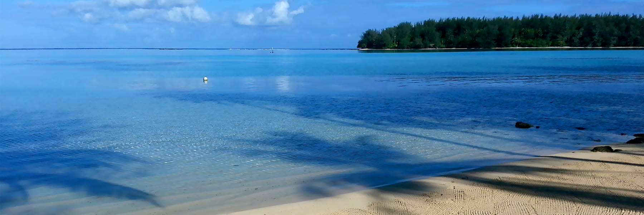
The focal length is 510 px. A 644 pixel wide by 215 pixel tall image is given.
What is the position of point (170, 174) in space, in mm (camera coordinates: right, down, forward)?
(-2308, 1024, 7816)

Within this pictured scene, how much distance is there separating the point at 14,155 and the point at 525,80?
961 inches

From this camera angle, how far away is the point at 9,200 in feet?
21.6

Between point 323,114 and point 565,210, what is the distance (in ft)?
32.8

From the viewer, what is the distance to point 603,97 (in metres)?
17.8

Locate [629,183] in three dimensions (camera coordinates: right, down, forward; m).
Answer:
(3.61, 0.89, 6.01)

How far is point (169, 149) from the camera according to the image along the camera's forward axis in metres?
9.84

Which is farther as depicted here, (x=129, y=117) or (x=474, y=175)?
(x=129, y=117)

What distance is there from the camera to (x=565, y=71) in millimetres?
35312

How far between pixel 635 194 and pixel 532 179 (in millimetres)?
1219

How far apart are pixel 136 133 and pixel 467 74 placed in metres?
25.6

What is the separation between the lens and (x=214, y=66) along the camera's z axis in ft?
176

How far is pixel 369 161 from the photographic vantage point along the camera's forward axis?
859cm

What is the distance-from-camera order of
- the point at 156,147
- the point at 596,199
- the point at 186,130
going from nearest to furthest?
the point at 596,199, the point at 156,147, the point at 186,130

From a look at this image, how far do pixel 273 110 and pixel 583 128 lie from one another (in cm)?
870

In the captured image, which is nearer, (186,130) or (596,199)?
(596,199)

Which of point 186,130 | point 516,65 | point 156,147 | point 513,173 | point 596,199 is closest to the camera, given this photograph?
point 596,199

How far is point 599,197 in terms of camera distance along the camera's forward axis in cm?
552

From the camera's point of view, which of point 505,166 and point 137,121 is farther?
point 137,121

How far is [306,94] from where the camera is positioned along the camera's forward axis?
21.2 metres

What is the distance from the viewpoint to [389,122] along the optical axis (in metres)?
13.0

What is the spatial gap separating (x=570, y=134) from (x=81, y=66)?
53.5 meters

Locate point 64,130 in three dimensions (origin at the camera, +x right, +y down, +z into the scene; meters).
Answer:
(-6.18, 0.55, 12.28)
